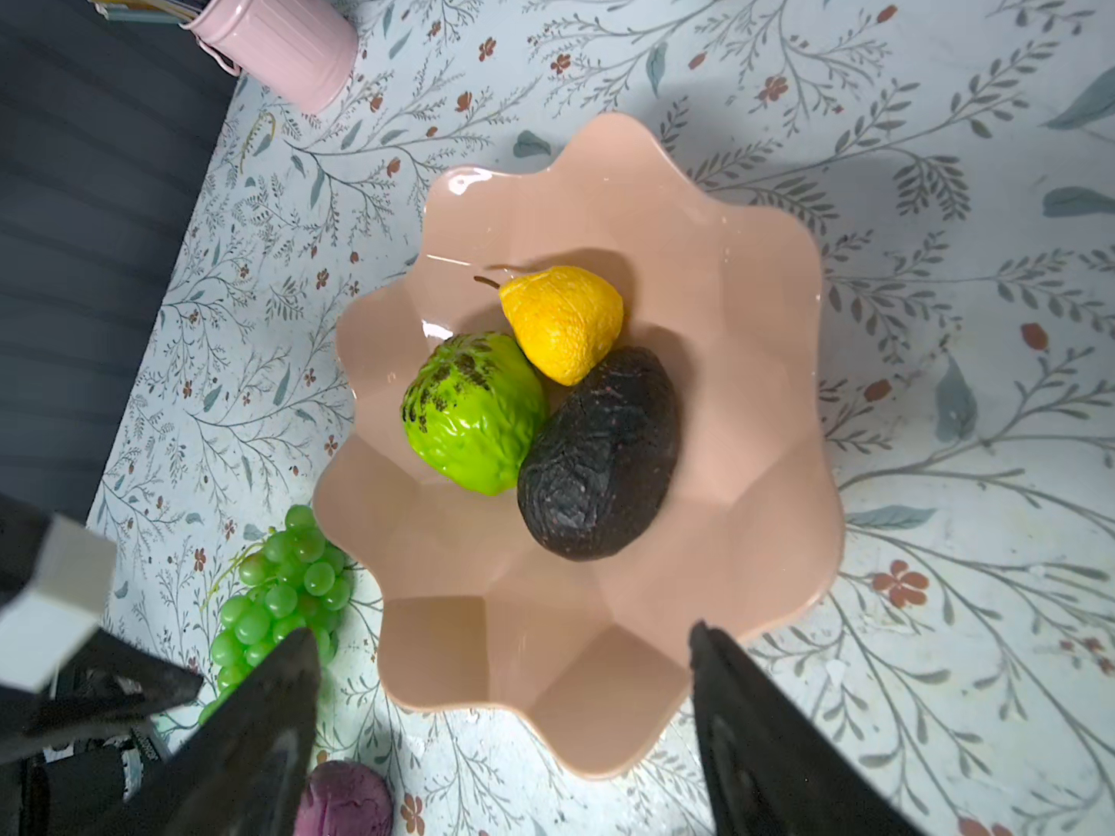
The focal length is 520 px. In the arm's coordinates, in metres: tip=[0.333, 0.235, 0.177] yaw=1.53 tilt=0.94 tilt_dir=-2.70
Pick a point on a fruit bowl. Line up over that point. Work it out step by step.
Fruit bowl: at (755, 392)
Going straight down, the gripper lands at: (684, 602)
Gap right in the image: about 0.036 m
Gap up in the image: about 0.072 m
Image right, in the arm's axes = (cos(yaw), sin(yaw)) = (cos(1.53), sin(1.53)) = (0.041, 0.999)
Image up, in the arm's axes = (-sin(yaw), cos(yaw)) = (-0.999, 0.041)
Move = gap right * image right + gap up * image up = 0.036 * (0.041, 0.999) + 0.072 * (-0.999, 0.041) = (-0.070, 0.039) m
Goal = tip + move = (0.333, 0.235) + (-0.070, 0.039) = (0.263, 0.274) m
Distance to move = sqrt((-0.070)^2 + 0.039^2) = 0.080 m
Lined up before the move (within 0.02 m)? 0.080 >= 0.02, so no
